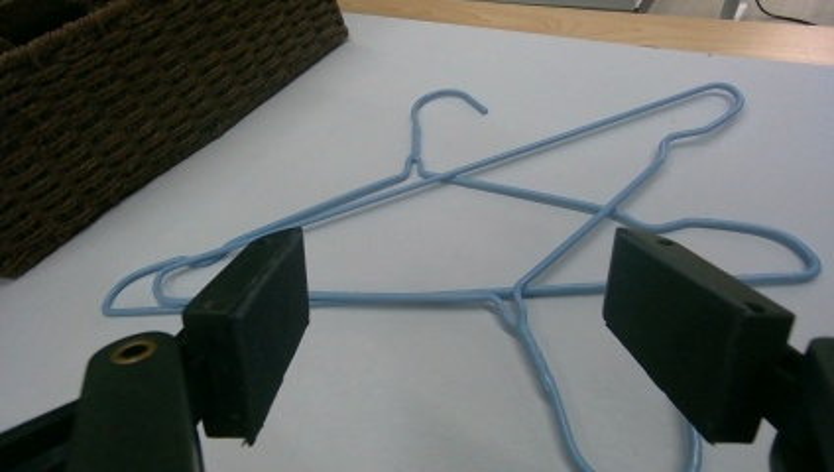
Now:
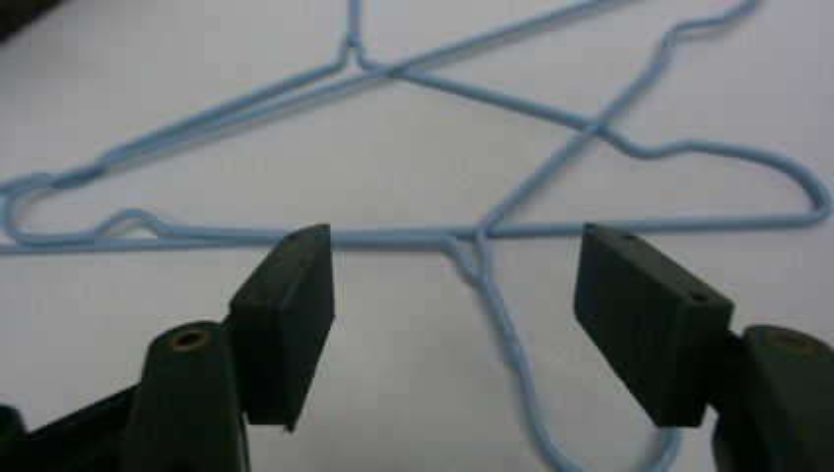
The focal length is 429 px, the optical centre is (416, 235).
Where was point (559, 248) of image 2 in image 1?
[585, 304]
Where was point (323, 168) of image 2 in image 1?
[391, 248]
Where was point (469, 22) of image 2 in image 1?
[503, 142]
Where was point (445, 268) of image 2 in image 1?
[488, 322]
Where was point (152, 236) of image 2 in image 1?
hidden
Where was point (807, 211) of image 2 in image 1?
[800, 269]
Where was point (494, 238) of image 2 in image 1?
[528, 298]
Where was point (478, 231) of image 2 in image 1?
[515, 290]
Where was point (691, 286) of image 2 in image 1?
on the gripper
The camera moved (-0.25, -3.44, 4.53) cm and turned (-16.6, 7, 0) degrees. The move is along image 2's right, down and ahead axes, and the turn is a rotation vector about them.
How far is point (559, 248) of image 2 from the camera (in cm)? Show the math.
In image 1: (585, 304)
Lens distortion: small
With the camera's turn undone = (585, 304) rotated by (16.6, -7, 0) degrees = (526, 178)
Parallax in y = 178 - 248 = -70 px
Pixels from centre = 178 - 235 = -57 px
Depth = (focal length * move down - pixels from centre * move ahead) / parallax = (429 * (-3.44) - (-57) * 4.53) / (-70) = (-1475.76 - (-258.21)) / (-70) = -1217.55 / (-70) = 17.4 cm
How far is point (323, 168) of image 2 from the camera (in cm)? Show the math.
In image 1: (391, 248)
Lens distortion: small
With the camera's turn undone = (391, 248) rotated by (16.6, -7, 0) degrees = (336, 120)
Parallax in y = 120 - 168 = -48 px
Pixels from centre = 120 - 235 = -115 px
Depth = (focal length * move down - pixels from centre * move ahead) / parallax = (429 * (-3.44) - (-115) * 4.53) / (-48) = (-1475.76 - (-520.95)) / (-48) = -954.81 / (-48) = 19.9 cm
